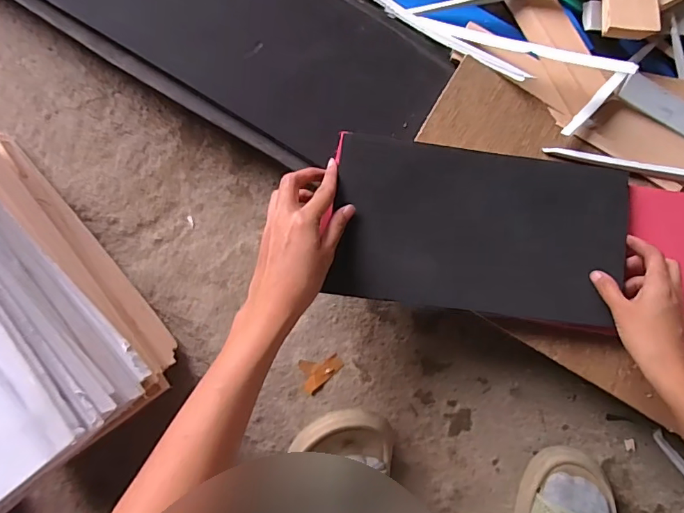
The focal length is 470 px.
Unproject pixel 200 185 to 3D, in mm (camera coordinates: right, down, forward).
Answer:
(-150, -80, 547)

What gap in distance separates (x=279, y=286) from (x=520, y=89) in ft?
1.019

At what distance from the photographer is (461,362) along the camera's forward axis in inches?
20.49

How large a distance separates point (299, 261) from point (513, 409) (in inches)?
12.22

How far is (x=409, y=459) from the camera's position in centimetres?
52.9

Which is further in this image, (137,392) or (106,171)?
(106,171)

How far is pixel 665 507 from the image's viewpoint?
0.509m

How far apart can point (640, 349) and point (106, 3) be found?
1.924ft

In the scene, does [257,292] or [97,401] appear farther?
[257,292]

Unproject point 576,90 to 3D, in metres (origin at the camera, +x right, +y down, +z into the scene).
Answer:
(0.246, -0.174, 0.452)

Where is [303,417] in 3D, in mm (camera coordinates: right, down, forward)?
(-36, 171, 533)

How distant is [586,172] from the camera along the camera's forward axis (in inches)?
16.81

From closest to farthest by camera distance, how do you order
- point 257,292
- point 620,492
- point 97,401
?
point 97,401, point 257,292, point 620,492

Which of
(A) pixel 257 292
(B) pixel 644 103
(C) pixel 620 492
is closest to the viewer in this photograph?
(A) pixel 257 292

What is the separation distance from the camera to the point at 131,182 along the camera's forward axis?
21.65 inches

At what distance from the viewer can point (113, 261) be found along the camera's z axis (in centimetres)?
54.2

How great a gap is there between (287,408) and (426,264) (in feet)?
0.731

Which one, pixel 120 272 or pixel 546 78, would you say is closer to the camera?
pixel 546 78

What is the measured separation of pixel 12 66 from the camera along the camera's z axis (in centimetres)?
55.7

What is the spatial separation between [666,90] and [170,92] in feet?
1.666

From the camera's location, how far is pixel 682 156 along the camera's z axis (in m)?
0.443

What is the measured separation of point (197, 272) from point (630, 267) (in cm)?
44.6

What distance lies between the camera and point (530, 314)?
1.436 feet
